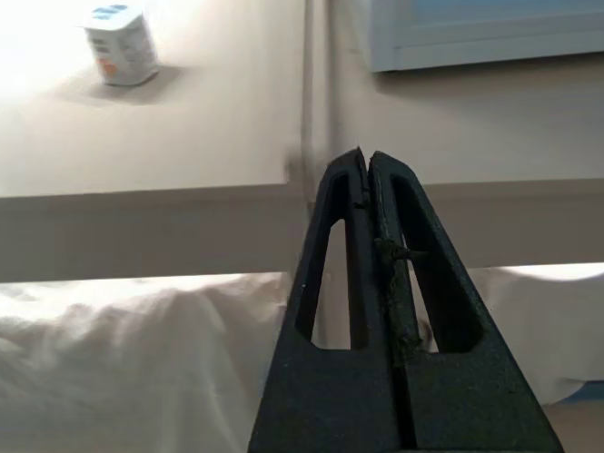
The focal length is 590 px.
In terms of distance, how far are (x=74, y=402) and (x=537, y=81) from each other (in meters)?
0.669

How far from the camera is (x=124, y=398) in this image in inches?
30.29

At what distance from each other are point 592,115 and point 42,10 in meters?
0.588

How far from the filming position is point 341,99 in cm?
49.5

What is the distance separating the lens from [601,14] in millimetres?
475

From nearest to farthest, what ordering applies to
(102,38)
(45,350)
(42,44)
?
(102,38) < (42,44) < (45,350)

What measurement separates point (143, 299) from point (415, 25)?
46.1 centimetres

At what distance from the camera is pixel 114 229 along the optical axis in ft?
1.483

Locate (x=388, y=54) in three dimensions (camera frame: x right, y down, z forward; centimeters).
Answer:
(7.1, -14.1, 48.0)

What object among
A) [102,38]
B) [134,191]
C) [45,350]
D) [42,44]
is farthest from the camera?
[45,350]

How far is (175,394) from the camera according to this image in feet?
2.477

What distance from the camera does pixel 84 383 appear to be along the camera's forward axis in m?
0.766

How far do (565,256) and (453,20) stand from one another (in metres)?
0.210

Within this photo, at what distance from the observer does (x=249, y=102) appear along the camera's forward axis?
1.633ft

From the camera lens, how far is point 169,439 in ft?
2.537

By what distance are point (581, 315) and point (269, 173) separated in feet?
1.519

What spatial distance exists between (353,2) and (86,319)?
49.7 centimetres

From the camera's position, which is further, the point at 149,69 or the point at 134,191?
the point at 149,69

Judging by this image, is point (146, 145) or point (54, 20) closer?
point (146, 145)

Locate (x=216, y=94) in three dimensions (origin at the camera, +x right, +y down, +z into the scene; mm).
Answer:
(-73, -114, 512)

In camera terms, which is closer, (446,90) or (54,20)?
(446,90)

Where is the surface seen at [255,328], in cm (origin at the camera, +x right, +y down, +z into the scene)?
(-5.7, 12.5, 74.1)

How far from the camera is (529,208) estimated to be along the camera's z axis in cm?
42.8
